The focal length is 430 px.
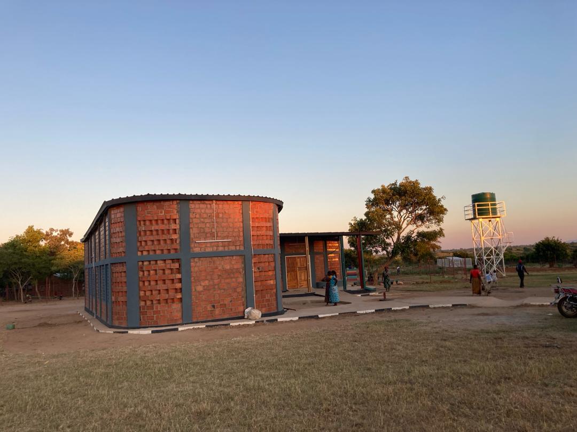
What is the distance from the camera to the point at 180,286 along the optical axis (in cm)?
1536

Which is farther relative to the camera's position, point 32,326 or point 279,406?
point 32,326

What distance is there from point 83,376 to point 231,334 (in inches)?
209

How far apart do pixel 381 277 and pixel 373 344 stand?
3437 cm

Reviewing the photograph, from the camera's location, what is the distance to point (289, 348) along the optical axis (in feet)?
32.6

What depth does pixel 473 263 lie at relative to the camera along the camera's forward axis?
149ft

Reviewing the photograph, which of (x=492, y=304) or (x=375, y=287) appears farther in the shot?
(x=375, y=287)

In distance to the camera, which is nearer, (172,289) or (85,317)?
(172,289)

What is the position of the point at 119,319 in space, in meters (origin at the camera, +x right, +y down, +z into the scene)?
(-6.20, 3.81, 15.66)

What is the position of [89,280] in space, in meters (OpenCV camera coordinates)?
(-11.45, 3.70, 24.58)

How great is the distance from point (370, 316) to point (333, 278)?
16.5 ft

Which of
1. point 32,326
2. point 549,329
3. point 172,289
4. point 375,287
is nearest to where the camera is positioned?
point 549,329

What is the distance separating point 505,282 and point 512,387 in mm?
26231

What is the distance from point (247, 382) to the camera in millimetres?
7148

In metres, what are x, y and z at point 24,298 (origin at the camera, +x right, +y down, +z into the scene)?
(-23.42, 7.38, 37.94)

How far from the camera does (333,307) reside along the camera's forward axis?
18.9 metres

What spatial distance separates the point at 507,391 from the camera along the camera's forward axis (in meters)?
6.04

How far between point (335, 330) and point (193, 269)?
5.89 metres

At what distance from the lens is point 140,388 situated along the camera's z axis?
7.17 meters

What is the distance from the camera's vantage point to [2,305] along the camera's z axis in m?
34.0

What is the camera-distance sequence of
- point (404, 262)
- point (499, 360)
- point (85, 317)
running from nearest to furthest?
point (499, 360), point (85, 317), point (404, 262)

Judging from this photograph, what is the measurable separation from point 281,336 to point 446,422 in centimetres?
722

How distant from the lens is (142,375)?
8.06 metres
